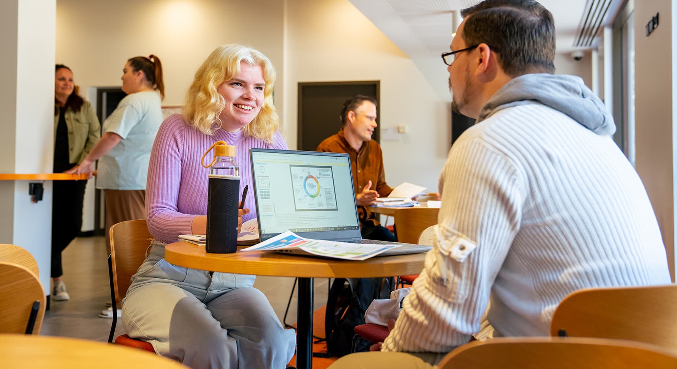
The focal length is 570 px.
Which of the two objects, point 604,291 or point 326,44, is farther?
point 326,44

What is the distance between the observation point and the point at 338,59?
27.6ft

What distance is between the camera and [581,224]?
1.02 meters

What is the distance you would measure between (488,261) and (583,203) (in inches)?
7.9

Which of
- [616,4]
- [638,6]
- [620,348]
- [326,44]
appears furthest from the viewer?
[326,44]

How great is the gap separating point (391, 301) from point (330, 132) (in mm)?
6853

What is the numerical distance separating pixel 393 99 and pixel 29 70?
5341 millimetres

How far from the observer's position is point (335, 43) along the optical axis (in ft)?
27.6

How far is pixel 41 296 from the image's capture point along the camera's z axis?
3.74ft

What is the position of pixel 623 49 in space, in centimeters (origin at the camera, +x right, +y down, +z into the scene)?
(314, -149, 633)

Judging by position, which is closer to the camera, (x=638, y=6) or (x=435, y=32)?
(x=638, y=6)

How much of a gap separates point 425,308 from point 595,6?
5.50 meters

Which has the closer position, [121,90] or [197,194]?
[197,194]

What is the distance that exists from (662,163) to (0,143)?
4.37 meters

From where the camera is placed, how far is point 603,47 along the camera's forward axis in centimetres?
695

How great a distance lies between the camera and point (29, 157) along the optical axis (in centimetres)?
383

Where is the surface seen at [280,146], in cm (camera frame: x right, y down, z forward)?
(-23, -15, 228)

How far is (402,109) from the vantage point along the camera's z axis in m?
8.29

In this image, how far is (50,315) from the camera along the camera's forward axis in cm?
368

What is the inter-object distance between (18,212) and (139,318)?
8.41 ft

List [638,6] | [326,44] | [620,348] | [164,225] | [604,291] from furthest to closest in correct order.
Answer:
[326,44] > [638,6] > [164,225] > [604,291] > [620,348]

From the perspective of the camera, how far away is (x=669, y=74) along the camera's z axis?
3.55m

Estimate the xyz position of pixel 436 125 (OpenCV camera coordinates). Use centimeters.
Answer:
(140, -85, 822)
